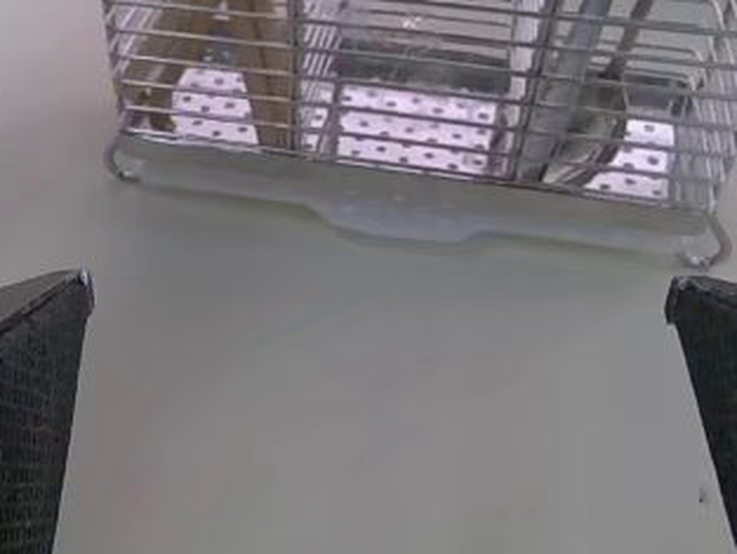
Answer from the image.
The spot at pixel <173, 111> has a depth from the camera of 32.4 cm.
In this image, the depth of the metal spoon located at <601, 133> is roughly 31.0 cm.
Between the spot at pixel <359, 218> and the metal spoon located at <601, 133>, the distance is 8.3 cm.
